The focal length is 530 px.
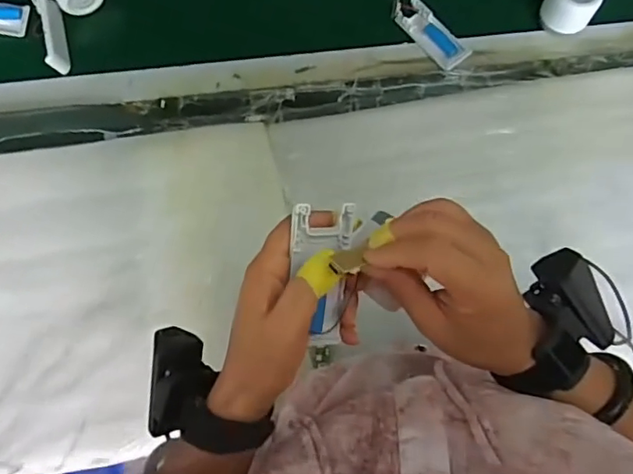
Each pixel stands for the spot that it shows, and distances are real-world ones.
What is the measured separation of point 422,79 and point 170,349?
1.449 ft

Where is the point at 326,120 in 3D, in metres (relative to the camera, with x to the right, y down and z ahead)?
(0.012, -0.142, 0.628)

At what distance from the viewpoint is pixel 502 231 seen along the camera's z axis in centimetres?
62.6

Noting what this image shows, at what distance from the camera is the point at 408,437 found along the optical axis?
0.305m

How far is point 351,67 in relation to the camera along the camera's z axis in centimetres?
63.4

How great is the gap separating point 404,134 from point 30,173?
0.439m

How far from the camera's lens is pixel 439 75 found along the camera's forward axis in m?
0.629

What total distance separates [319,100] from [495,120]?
0.211 meters

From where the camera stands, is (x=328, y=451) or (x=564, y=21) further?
(x=564, y=21)

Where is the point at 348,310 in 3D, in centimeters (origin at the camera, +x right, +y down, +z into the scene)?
(2.1, 4.9, 36.3)

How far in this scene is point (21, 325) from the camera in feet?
1.934

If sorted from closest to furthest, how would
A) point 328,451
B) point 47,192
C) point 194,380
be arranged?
point 328,451
point 194,380
point 47,192

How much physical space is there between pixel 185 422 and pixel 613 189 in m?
0.522

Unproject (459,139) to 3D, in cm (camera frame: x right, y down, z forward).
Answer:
(17.0, -11.7, 62.3)

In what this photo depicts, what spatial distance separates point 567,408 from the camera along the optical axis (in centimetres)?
31.2

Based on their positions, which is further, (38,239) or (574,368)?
(38,239)

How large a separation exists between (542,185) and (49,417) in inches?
24.01

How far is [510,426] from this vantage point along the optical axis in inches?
11.88

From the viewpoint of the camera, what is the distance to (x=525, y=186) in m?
0.623

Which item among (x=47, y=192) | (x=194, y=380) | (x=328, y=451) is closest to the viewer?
(x=328, y=451)

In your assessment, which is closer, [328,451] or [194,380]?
[328,451]

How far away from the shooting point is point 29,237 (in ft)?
1.953

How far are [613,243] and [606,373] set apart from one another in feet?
0.990
